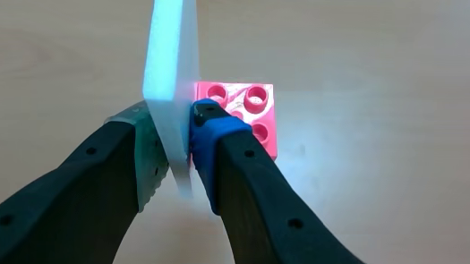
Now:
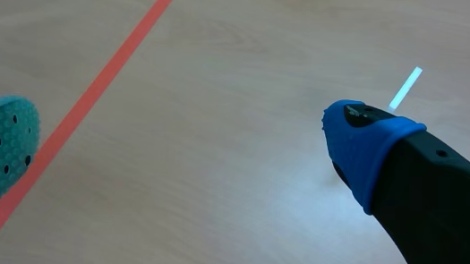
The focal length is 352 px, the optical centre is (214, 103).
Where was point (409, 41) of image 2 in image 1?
[291, 12]
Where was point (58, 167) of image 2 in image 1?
out of view
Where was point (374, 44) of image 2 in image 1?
[247, 25]
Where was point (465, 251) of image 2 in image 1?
on the gripper
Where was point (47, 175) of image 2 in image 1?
out of view
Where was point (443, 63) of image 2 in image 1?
[339, 33]
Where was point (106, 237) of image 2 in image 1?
out of view
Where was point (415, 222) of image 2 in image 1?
on the gripper
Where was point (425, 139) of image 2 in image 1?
on the gripper
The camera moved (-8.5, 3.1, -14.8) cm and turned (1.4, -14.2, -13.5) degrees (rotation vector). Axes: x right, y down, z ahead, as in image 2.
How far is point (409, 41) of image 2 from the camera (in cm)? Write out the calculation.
In image 1: (291, 12)
Lens distortion: small
Without the rotation = (291, 12) rotated by (-1.4, 14.2, 13.5) degrees = (409, 46)
Shift in y = 46 - 41 = 5 px, too small to triangulate
Estimated depth ≈ 44.6 cm
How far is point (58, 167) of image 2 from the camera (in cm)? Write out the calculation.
In image 1: out of view, so can't triangulate
Estimated depth ≈ 35.2 cm
